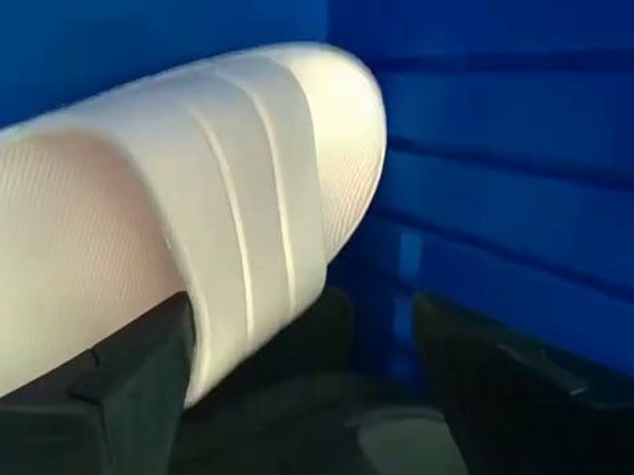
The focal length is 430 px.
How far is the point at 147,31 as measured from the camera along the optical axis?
151 mm

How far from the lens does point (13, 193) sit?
0.104m

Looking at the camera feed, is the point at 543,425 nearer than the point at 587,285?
Yes

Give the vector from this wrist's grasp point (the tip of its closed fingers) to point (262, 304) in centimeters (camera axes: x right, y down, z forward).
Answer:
(-1.6, 0.2, 1.9)

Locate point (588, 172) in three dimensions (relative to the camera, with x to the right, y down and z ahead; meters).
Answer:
(0.078, -0.019, 0.132)

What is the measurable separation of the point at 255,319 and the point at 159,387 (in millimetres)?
53

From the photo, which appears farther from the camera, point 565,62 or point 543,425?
point 565,62

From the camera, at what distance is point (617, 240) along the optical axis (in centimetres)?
13.1

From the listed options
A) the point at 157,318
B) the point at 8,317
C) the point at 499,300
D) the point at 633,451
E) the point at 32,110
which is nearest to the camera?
the point at 633,451

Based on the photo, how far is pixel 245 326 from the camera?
4.83 inches

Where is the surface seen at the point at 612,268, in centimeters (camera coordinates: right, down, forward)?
(8.6, 0.9, 13.4)

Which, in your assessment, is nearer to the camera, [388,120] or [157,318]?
[157,318]

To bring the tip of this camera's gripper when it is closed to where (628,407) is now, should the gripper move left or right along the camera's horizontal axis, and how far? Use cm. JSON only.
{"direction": "right", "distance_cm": 3.9}

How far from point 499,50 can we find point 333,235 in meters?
0.081

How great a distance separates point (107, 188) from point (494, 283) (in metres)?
0.134

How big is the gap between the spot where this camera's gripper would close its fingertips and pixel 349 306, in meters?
0.116

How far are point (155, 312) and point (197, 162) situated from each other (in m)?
0.039

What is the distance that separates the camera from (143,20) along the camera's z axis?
15.0cm

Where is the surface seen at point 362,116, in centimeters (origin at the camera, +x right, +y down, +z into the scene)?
(1.7, -4.5, 16.4)

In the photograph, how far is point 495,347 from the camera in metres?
0.079

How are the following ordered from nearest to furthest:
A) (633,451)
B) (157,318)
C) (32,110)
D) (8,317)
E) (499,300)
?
1. (633,451)
2. (157,318)
3. (8,317)
4. (32,110)
5. (499,300)

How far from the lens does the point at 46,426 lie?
42 mm

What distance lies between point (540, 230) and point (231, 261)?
0.329 ft

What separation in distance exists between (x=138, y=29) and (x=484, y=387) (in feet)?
0.509

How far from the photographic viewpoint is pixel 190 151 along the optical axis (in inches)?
4.12

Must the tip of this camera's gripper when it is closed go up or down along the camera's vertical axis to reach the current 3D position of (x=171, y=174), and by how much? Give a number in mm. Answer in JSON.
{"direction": "up", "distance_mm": 33}

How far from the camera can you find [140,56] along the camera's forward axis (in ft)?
0.497
